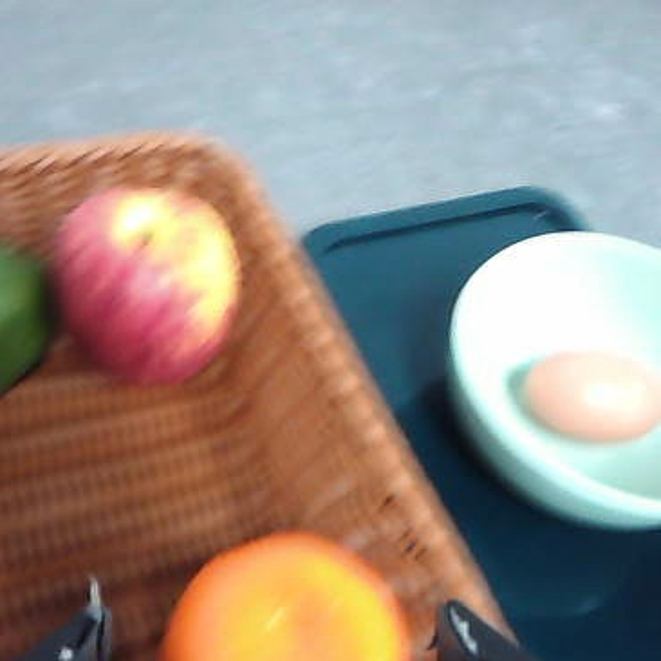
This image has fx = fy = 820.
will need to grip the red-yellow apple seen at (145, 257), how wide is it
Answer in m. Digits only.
0.068

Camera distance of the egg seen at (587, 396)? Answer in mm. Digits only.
369

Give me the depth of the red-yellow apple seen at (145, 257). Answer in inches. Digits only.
11.8

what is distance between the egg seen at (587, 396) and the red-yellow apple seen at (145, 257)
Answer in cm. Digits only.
20.5

